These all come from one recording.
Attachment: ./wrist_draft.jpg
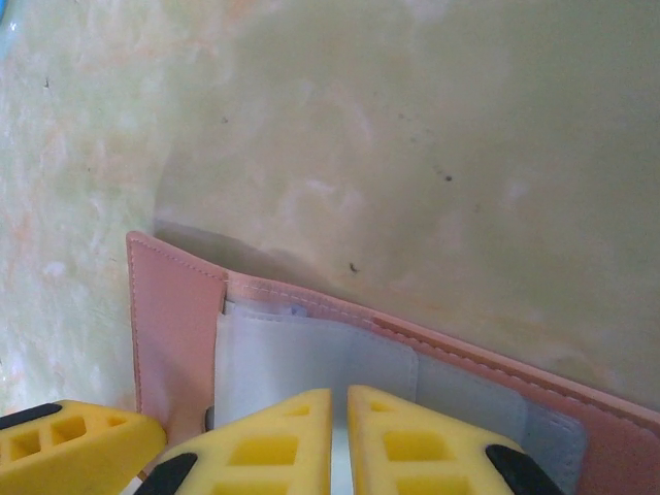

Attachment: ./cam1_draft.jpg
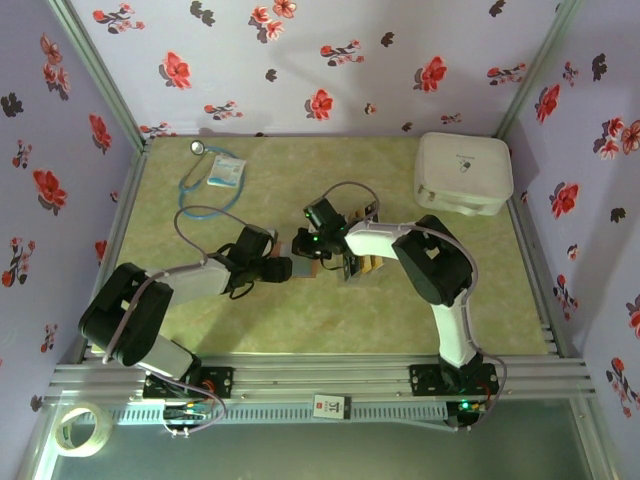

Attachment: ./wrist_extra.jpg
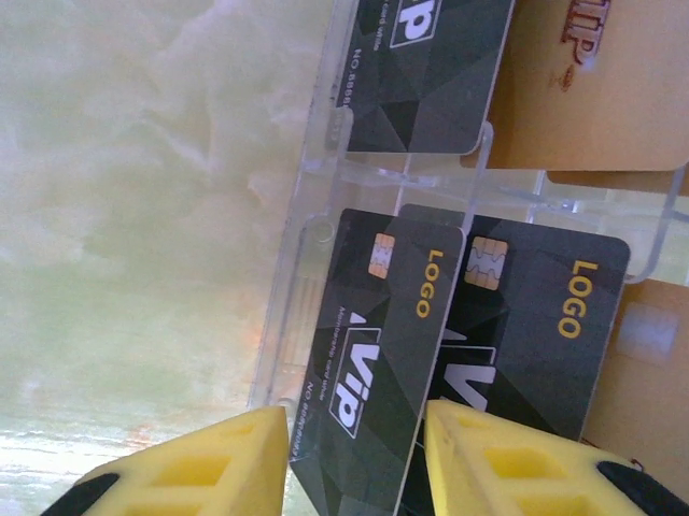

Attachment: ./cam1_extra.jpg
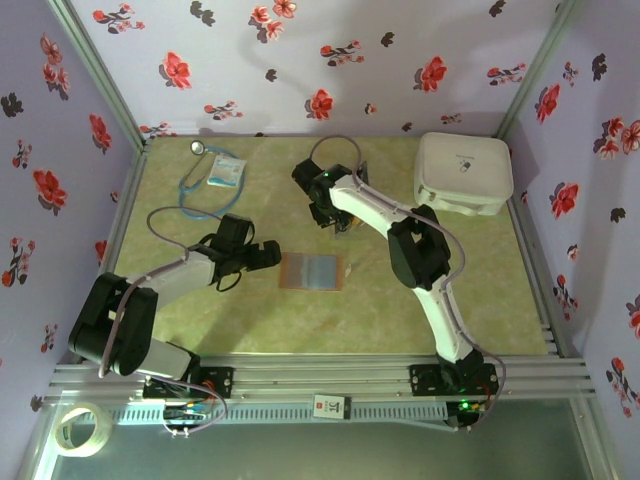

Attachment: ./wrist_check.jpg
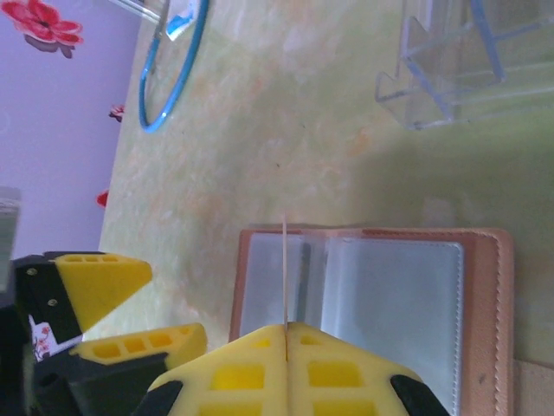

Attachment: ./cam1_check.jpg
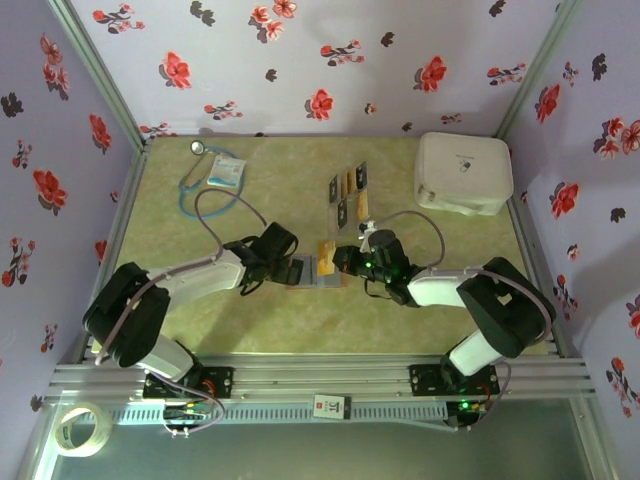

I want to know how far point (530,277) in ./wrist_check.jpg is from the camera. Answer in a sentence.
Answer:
From the look of it, point (530,277) in ./wrist_check.jpg is 10.7 cm from the camera.
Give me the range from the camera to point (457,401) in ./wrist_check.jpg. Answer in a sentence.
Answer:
From where the picture was taken, point (457,401) in ./wrist_check.jpg is about 11.6 cm away.
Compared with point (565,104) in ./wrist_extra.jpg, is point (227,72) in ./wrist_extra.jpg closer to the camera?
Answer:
No.
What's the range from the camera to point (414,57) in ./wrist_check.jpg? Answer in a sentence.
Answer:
The camera is separated from point (414,57) in ./wrist_check.jpg by 15.4 cm.
